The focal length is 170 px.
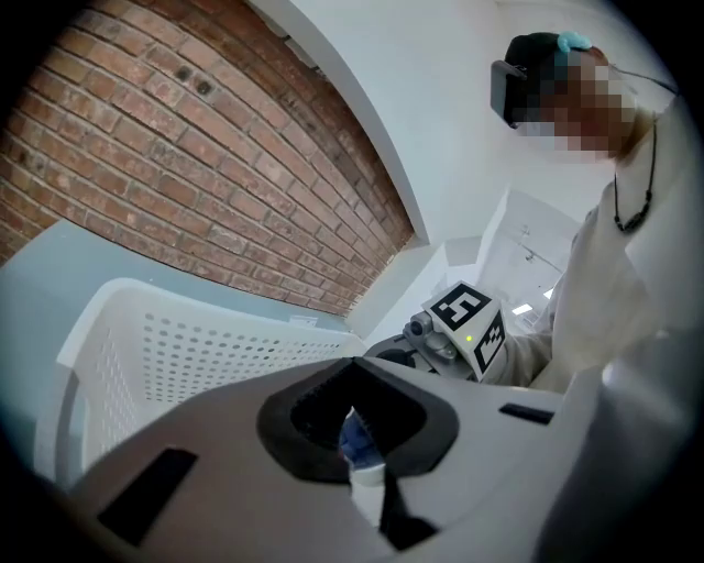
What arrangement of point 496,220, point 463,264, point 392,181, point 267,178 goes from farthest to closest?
point 463,264 → point 496,220 → point 392,181 → point 267,178

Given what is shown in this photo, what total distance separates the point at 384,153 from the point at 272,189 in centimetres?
38.4

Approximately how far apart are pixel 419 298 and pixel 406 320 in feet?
0.68

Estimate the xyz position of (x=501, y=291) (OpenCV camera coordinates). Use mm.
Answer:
(4495, 460, 4046)

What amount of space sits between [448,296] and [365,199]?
0.58 m

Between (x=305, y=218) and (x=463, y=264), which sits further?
(x=463, y=264)

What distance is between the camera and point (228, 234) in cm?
41.2

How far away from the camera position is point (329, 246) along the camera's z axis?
2.212 ft

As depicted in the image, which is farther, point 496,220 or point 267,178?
point 496,220

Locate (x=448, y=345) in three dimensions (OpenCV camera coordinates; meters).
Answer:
(0.098, 0.071, 0.150)

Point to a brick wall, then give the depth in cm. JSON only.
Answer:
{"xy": [220, 164], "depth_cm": 30.2}

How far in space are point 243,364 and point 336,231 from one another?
56.8 centimetres

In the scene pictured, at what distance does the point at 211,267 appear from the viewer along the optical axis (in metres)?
0.42

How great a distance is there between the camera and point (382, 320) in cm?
94.2

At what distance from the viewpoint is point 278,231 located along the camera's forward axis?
1.666ft

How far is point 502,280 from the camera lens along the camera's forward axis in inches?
141.18

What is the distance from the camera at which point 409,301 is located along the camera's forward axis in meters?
1.04

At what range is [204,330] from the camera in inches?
4.68
